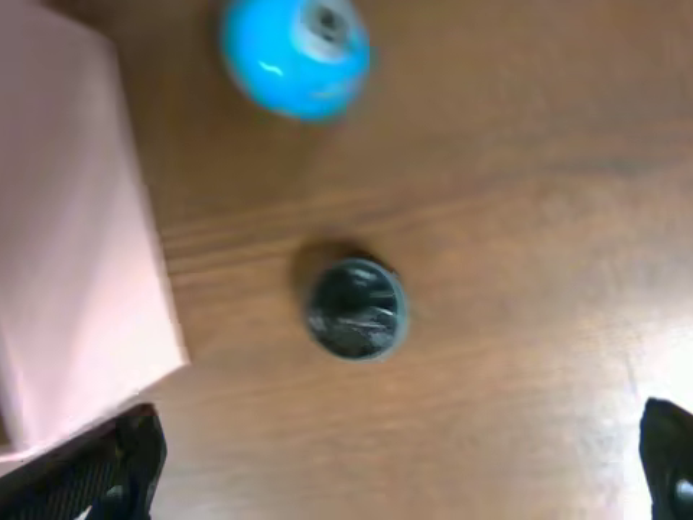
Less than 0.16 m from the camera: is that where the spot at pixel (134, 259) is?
no

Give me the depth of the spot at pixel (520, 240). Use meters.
Depth: 0.232 m.

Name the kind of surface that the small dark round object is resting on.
A brown wooden surface

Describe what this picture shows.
A blurry view looking down at a brown wooden surface with a small dark round object, a shiny blue rounded object and a pale pink box-like object, with black gripper fingers at the lower corners.

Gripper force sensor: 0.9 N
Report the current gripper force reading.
0.9 N

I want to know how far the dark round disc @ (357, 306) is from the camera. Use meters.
Looks like 0.231 m.

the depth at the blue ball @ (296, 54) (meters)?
The depth is 0.188 m.

